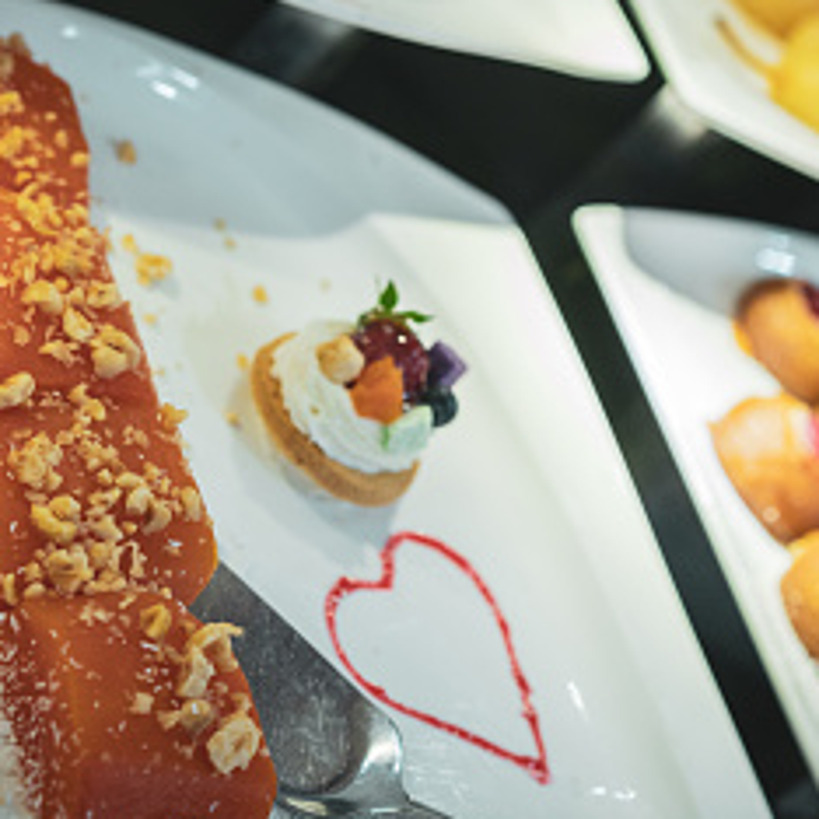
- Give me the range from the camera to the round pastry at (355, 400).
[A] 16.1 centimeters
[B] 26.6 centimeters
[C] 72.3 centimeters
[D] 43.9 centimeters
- [D]
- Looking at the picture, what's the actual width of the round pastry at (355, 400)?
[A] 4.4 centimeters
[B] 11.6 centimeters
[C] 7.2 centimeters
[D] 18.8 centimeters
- [A]
